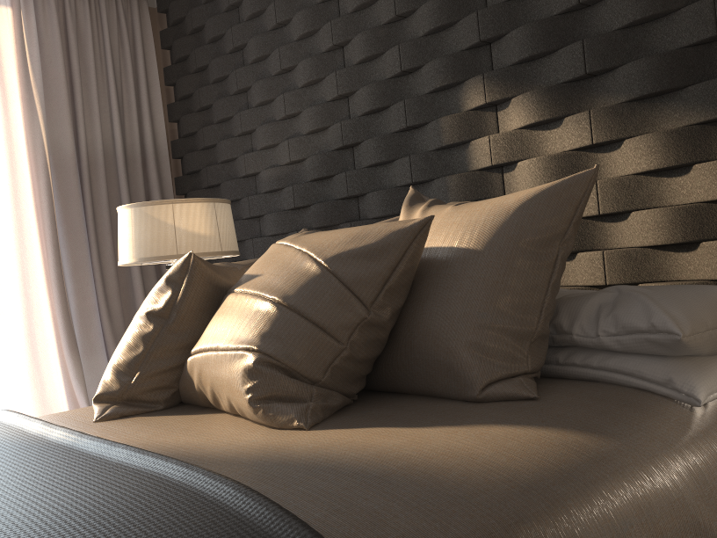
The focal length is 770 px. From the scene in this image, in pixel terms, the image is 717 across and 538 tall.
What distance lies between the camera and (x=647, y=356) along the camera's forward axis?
5.04 feet

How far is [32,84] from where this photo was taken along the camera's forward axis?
3.98 m

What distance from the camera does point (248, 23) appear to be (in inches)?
144

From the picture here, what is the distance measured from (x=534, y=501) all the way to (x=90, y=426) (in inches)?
45.0

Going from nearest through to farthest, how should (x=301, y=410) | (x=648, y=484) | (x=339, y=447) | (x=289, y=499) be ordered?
(x=289, y=499), (x=648, y=484), (x=339, y=447), (x=301, y=410)

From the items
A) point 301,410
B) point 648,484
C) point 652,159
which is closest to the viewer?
point 648,484

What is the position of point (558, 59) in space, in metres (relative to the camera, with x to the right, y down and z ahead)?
(0.58, -0.62, 2.21)

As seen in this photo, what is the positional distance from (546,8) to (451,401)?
129 centimetres

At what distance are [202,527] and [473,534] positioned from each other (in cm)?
34

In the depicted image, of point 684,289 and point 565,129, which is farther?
point 565,129

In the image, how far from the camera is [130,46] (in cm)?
444

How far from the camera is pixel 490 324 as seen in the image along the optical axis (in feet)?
5.16

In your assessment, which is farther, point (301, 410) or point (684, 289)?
point (684, 289)

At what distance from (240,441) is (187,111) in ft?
10.2

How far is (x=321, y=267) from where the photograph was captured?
164 centimetres

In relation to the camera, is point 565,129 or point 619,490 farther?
point 565,129

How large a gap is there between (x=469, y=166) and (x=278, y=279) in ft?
3.56

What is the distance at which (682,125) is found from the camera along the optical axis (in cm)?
191

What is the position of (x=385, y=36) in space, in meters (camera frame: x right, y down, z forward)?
(0.10, -0.85, 2.85)

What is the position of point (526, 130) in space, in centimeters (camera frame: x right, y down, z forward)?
(52, -43, 234)

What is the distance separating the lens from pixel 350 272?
163 centimetres

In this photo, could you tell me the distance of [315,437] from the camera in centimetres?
141

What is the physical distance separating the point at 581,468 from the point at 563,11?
1.48m
